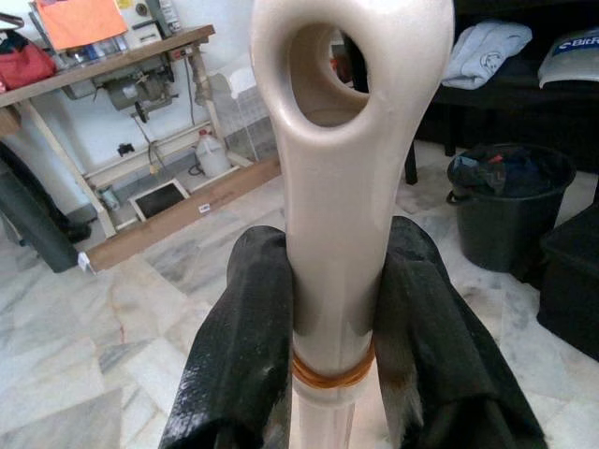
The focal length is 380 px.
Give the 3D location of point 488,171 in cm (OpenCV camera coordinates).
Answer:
(46.8, -13.3, 95.3)

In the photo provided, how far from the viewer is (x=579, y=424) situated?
0.733 m

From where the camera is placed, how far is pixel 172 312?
4.128ft

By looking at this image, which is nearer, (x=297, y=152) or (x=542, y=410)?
(x=297, y=152)

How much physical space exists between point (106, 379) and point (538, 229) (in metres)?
1.252

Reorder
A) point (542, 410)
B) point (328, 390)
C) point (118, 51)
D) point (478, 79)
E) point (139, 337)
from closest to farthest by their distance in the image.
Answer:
1. point (328, 390)
2. point (542, 410)
3. point (478, 79)
4. point (139, 337)
5. point (118, 51)

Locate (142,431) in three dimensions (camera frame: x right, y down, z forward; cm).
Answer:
(-39.8, 51.8, 94.6)

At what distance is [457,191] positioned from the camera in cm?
97.7

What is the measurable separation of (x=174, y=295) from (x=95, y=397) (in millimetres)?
378

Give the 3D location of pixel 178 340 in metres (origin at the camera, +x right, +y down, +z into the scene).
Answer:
(-0.375, 0.351, 1.152)

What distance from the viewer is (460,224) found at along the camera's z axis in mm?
1053

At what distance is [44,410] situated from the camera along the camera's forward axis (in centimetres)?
107.5

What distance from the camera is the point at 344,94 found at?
0.226 feet

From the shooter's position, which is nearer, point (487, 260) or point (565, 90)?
point (565, 90)

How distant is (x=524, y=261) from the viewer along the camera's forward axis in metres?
0.977

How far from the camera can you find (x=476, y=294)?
1005 millimetres

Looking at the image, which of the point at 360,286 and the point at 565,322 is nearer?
the point at 360,286

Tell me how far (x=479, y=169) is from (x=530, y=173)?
0.383ft

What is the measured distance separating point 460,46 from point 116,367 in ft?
4.482

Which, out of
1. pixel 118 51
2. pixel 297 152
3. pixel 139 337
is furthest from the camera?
pixel 118 51

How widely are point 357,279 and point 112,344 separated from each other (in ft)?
4.419

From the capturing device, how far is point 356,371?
99 millimetres

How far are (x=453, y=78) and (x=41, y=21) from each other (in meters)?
1.437
